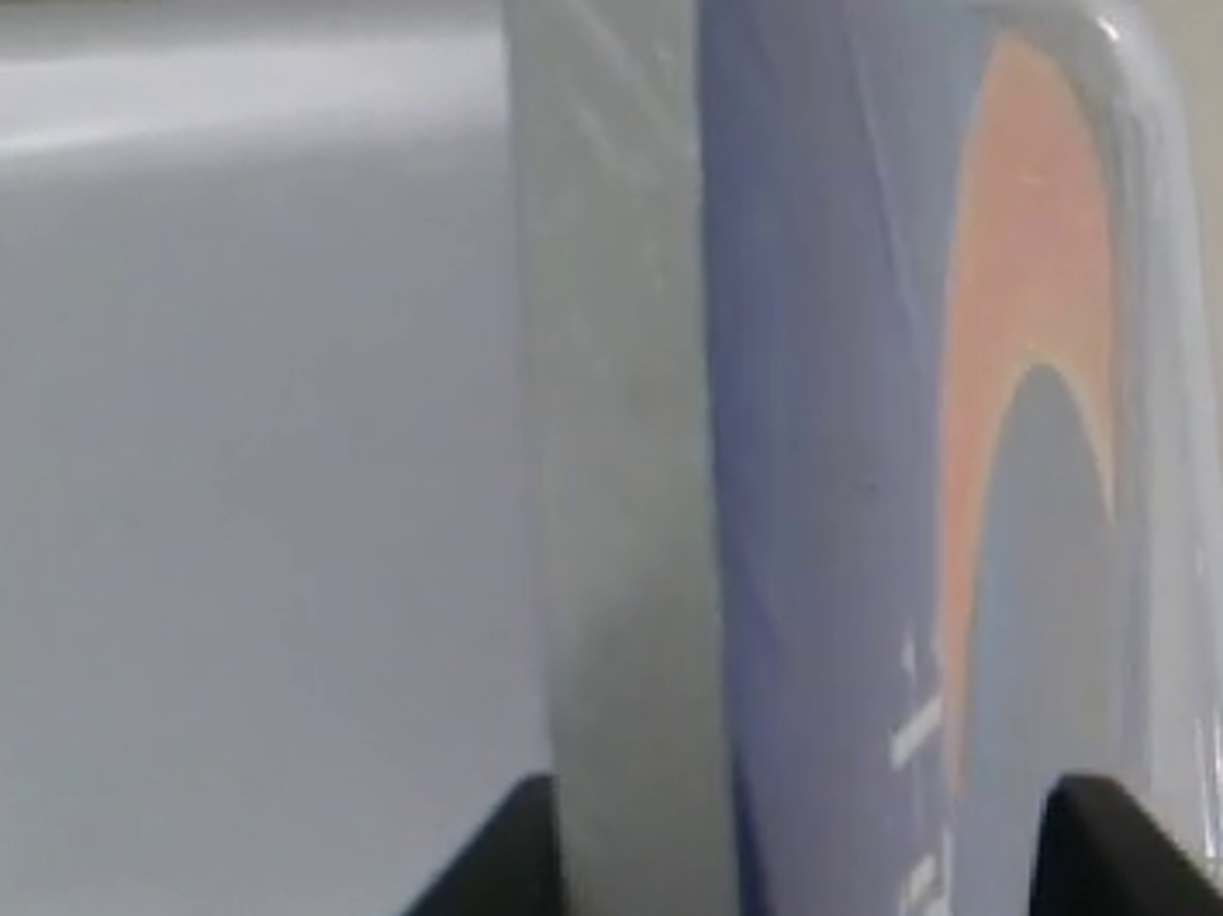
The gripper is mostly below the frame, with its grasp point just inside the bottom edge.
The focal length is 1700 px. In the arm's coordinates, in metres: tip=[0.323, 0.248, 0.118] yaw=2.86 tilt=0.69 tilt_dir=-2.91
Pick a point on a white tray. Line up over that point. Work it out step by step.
White tray: pixel (153, 381)
Spot straight below the gripper: (251, 651)
Offset right in the image: about -0.013 m
Offset up in the image: about 0.035 m
Image right, in the arm's axes = (cos(yaw), sin(yaw)) = (cos(2.86), sin(2.86)) = (-0.961, 0.278)
Image up, in the arm's axes = (-sin(yaw), cos(yaw)) = (-0.278, -0.961)
Move = offset right * image right + offset up * image up = -0.013 * (-0.961, 0.278) + 0.035 * (-0.278, -0.961) = (0.003, -0.037) m
New position = tip + move = (0.323, 0.248) + (0.003, -0.037) = (0.326, 0.211) m
Distance to move = sqrt(0.003^2 + (-0.037)^2) = 0.037 m
Lined up before moving (within 0.02 m)? 0.037 >= 0.02, so no
